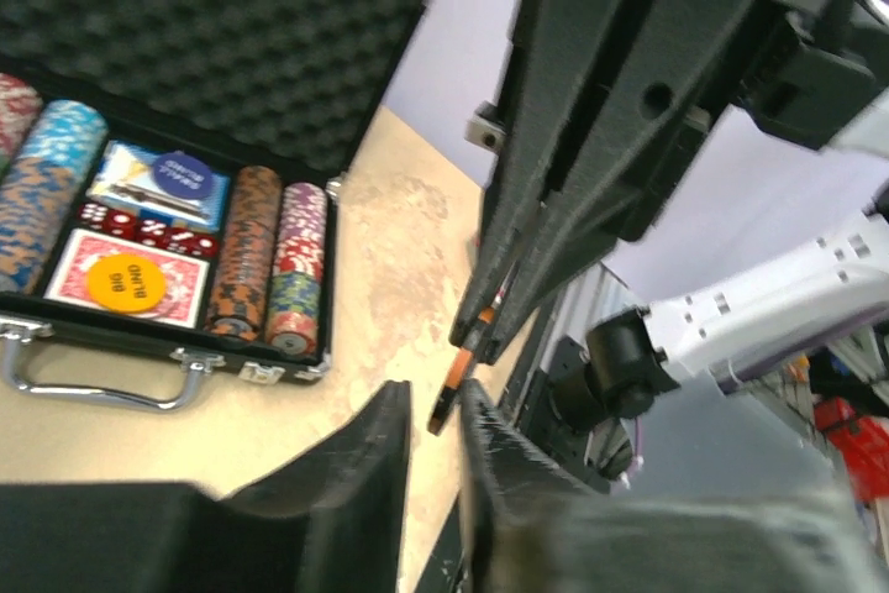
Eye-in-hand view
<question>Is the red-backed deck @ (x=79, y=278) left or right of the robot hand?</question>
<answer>left</answer>
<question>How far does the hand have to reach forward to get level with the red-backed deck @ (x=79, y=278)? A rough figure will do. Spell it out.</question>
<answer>seventeen centimetres</answer>
